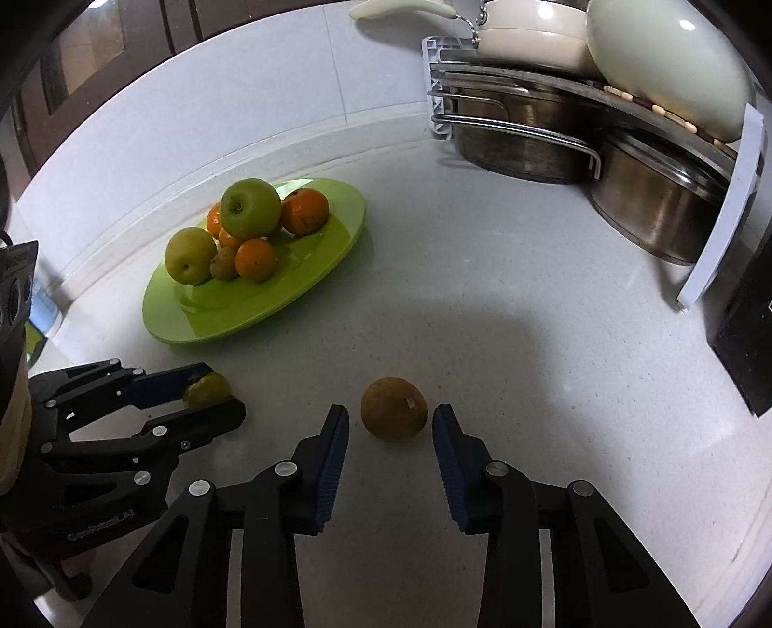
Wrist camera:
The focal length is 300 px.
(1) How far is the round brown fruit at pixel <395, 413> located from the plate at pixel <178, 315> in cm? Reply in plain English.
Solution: Close to 18.9 cm.
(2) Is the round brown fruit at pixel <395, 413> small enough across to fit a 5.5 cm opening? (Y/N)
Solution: Y
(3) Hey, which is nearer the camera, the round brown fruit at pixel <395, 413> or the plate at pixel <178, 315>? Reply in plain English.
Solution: The round brown fruit, I think.
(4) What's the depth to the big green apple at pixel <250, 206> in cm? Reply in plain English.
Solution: Maybe 18.1 cm.
